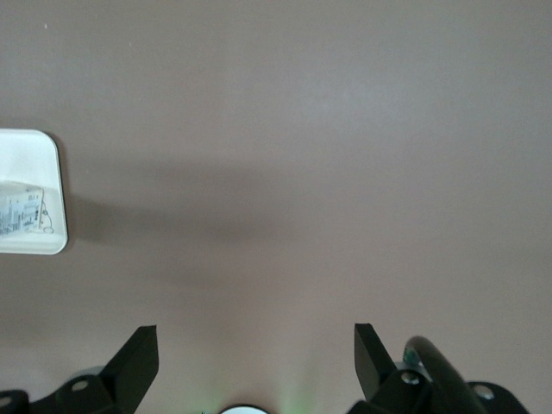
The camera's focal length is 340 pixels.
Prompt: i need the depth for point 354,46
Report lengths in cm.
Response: approx. 51.0 centimeters

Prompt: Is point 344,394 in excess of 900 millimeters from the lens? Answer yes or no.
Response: no

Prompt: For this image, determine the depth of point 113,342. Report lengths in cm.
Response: approx. 65.8 centimeters

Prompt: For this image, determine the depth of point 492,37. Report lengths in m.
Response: approx. 0.500 meters

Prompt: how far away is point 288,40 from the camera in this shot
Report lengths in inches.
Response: approx. 20.2 inches

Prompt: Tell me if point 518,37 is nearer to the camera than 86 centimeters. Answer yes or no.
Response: yes

